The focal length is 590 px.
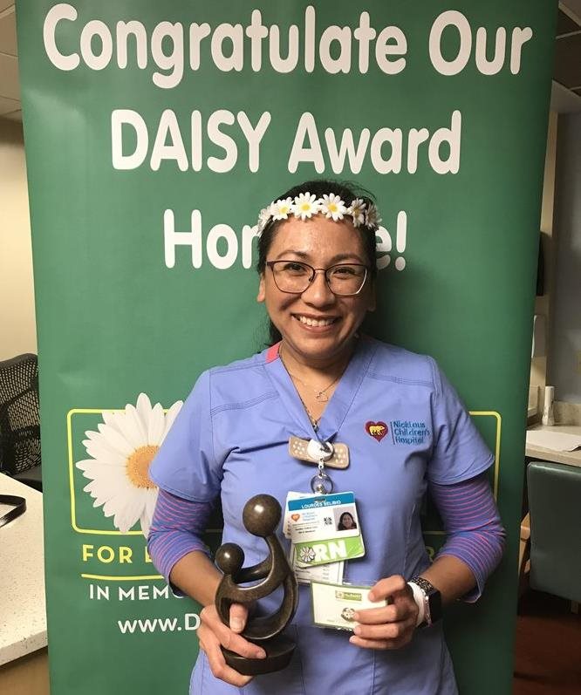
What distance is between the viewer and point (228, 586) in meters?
0.86

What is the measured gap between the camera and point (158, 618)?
130 centimetres

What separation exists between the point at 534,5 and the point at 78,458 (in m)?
1.29

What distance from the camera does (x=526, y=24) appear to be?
115cm

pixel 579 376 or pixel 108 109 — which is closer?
pixel 108 109

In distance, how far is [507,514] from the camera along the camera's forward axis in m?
1.29

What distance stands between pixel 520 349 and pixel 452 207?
0.33 metres

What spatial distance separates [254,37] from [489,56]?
464 mm

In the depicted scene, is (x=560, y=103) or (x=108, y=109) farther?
(x=560, y=103)

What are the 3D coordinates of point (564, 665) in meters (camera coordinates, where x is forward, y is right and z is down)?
(2.77, 1.28, 1.49)

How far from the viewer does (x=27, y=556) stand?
61.3 inches

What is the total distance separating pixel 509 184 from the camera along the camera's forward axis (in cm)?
120

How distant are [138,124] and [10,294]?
3611 mm

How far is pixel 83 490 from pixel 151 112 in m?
0.80

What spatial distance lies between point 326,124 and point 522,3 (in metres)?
0.44

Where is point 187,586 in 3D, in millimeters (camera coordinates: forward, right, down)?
(1071, -186, 433)

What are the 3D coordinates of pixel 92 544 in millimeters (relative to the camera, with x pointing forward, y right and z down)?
(1279, -427, 427)

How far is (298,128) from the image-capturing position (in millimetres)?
1193

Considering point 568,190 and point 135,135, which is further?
point 568,190

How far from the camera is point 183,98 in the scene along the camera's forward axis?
118 cm

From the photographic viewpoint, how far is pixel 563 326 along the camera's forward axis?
3764 millimetres
